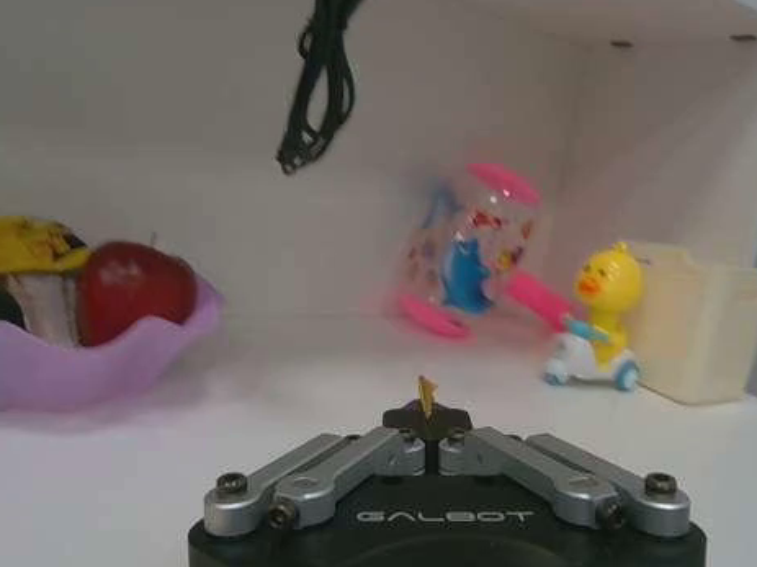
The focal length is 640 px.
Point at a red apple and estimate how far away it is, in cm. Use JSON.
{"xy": [131, 283], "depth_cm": 40.5}
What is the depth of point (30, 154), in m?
0.49
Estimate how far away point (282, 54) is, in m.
0.57
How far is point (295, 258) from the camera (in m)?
0.63
